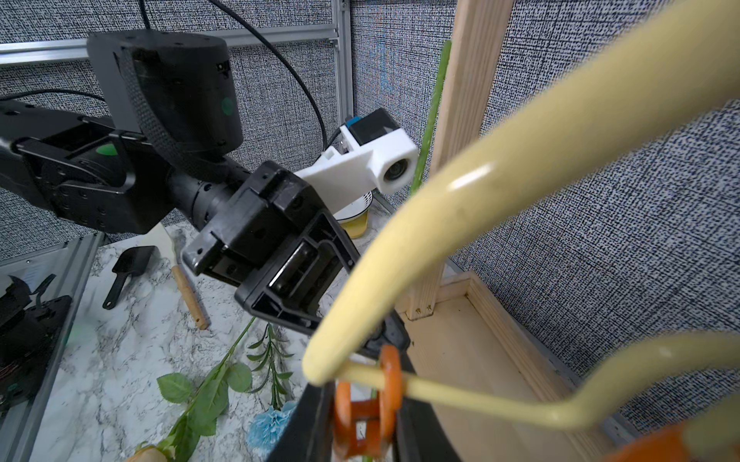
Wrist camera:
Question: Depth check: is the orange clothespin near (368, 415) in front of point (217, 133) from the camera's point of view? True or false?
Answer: true

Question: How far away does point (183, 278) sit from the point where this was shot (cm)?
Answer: 55.8 cm

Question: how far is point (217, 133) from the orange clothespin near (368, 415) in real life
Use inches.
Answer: 6.2 in

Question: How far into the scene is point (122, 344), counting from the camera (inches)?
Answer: 18.2 in

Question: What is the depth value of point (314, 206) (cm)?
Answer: 13.9 cm

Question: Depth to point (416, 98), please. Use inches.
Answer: 22.7 in

